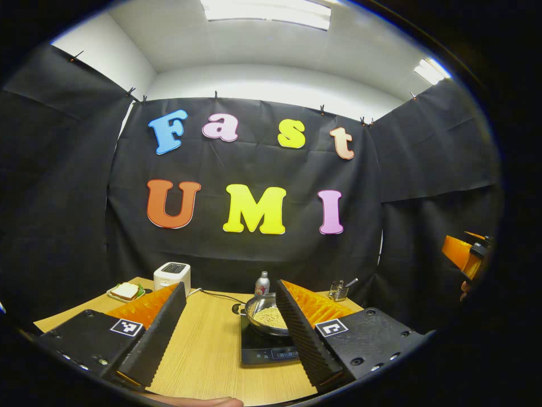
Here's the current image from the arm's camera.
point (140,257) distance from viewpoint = 72.0 centimeters
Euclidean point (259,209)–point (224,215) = 18.5 centimeters
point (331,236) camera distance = 101.9 centimeters
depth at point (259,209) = 93.7 centimeters
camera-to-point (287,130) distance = 105.4 centimeters
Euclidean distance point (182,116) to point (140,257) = 98.0 centimeters
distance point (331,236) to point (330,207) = 18.7 centimeters
